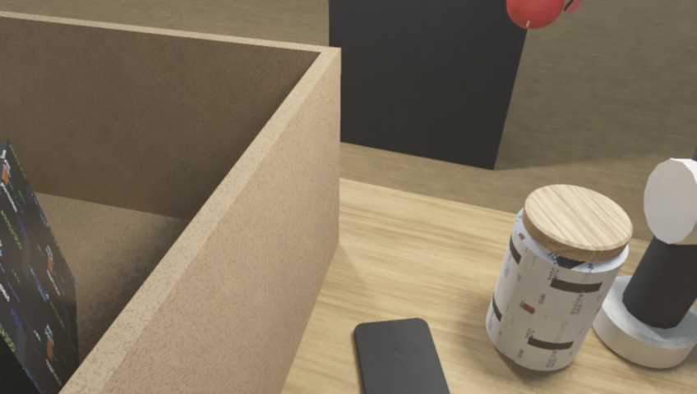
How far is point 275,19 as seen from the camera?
326.7 cm

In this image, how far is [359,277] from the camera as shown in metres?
0.50

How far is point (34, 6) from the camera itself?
3.38 meters

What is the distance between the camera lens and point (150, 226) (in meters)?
0.55

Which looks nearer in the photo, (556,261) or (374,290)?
(556,261)

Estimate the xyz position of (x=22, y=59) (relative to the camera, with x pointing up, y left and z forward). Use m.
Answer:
(0.135, 0.319, 0.480)

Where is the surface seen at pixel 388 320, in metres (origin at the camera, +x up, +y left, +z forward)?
(-0.114, -0.037, 0.450)

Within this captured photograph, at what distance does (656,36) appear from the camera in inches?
123.53

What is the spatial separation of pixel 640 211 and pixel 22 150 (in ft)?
5.96

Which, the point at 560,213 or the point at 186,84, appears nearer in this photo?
the point at 560,213

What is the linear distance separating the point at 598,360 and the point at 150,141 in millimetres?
475

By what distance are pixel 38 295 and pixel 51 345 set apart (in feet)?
0.12

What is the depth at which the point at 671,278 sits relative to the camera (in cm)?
38.5

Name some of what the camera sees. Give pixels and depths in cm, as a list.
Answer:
- jar [556,274]: 34.9 cm

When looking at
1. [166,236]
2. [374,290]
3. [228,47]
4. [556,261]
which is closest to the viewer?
[556,261]

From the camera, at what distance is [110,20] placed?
3182mm

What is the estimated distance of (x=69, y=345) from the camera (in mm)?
397

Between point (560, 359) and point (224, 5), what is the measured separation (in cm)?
358.5
